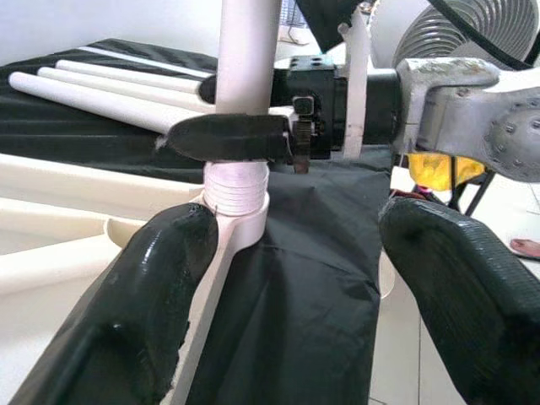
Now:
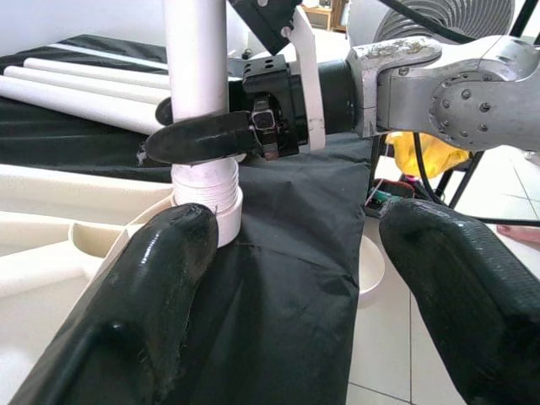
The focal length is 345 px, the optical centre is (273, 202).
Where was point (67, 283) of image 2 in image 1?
hidden
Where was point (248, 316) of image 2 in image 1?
[273, 316]
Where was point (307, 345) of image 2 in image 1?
[331, 347]
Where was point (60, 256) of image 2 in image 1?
[97, 249]
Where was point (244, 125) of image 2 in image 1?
[280, 129]
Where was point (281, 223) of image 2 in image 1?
[304, 227]
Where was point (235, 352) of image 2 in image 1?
[261, 350]
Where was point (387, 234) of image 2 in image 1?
on the gripper
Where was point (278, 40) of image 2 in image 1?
moved
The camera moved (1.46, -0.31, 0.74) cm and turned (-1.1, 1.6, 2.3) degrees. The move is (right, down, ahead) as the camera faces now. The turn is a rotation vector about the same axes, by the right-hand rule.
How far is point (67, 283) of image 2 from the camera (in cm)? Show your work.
Same point in image 1: hidden, so can't triangulate
Depth by eye ≈ 22.8 cm
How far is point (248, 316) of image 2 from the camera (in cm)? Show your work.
Same point in image 1: (273, 316)
Lens distortion: small
Without the rotation = (273, 316) rotated by (1.1, -1.6, -2.3) degrees = (268, 309)
Parallax in x = 268 − 248 = 20 px
Pixels from centre = 268 − 273 = -5 px
Depth = (focal length × move right − pixels from centre × move ahead) / parallax = (345 × 1.46 − (-5) × 0.74) / 20 = (503.7 − (-3.7)) / 20 = 507.4 / 20 = 25.4 cm
